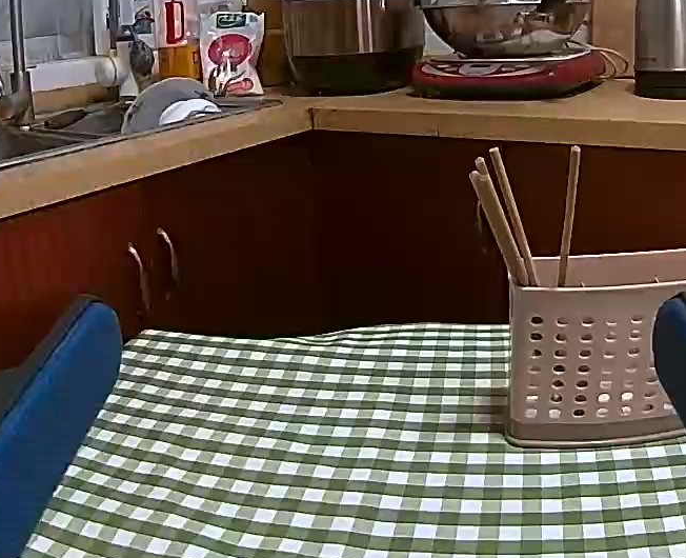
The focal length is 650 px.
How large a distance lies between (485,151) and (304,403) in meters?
0.524

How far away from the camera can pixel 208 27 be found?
130.1cm

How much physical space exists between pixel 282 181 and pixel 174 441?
61.9cm

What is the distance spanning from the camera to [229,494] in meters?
0.488

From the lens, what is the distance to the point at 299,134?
110.5 centimetres

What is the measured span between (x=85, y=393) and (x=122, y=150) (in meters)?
0.782

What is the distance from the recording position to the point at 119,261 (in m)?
0.841

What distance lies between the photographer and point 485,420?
1.821ft

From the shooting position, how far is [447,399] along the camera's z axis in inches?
23.31

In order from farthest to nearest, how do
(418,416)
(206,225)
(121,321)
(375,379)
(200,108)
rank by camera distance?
(200,108) → (206,225) → (121,321) → (375,379) → (418,416)

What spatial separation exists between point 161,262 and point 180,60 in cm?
60.2

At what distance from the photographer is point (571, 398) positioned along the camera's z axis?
48.6 cm

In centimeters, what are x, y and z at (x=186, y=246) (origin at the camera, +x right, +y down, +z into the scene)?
(-22.9, -4.1, 93.7)

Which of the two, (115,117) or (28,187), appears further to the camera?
(115,117)

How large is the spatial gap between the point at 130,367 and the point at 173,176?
1.062 ft

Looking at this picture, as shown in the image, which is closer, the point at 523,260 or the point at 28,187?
the point at 523,260

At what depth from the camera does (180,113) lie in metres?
1.076

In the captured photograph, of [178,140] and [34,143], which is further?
[34,143]

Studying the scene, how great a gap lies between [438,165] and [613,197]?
283mm

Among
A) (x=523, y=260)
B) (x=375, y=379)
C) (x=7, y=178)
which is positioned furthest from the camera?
(x=7, y=178)

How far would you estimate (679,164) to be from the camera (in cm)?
78.4

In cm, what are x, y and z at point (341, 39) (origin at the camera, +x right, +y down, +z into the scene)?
(-0.6, -44.5, 115.6)

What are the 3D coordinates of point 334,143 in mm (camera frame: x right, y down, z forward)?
(-16, -233, 1105)
